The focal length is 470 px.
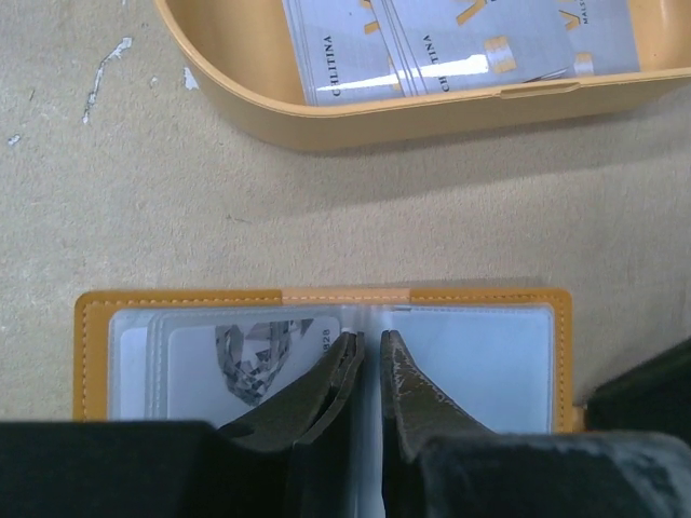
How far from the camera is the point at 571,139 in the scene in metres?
0.171

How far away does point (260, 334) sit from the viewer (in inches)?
5.17

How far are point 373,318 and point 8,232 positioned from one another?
11.0 cm

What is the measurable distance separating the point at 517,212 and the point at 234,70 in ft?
0.358

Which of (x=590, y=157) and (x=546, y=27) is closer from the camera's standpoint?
(x=546, y=27)

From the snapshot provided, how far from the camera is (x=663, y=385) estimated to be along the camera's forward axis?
131 millimetres

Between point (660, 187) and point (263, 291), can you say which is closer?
point (263, 291)

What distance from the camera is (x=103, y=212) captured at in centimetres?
14.9

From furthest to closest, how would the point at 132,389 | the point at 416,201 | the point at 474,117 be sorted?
the point at 416,201 → the point at 474,117 → the point at 132,389

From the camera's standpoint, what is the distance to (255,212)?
0.155 metres

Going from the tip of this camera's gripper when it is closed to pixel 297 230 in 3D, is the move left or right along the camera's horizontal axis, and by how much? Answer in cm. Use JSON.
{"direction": "left", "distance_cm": 2.4}

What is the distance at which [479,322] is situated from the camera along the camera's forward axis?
5.73 inches

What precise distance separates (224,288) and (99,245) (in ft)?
0.126

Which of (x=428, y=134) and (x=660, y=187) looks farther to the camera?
(x=660, y=187)

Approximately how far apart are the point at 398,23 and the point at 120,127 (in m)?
0.091

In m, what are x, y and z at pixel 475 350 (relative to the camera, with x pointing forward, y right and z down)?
(0.146, 0.042, 0.029)

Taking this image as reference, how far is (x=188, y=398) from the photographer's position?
4.67 inches

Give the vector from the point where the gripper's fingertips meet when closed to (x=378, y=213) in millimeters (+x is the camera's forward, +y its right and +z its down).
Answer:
(12, 3, -42)

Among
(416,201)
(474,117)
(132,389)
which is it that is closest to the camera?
(132,389)

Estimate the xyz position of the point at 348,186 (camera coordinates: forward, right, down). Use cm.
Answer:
(15.9, 0.1, -2.5)

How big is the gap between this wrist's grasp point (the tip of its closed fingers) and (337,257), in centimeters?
3.1

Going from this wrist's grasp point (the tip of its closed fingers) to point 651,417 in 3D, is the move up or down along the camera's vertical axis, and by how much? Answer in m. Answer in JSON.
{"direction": "down", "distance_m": 0.024}

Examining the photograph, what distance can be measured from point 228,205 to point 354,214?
41 mm

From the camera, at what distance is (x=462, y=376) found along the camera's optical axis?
14.6cm

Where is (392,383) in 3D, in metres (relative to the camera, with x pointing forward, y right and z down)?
(0.096, 0.010, 0.026)

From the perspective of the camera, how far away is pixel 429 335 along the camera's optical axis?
0.147 meters

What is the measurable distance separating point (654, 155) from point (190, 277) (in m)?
0.182
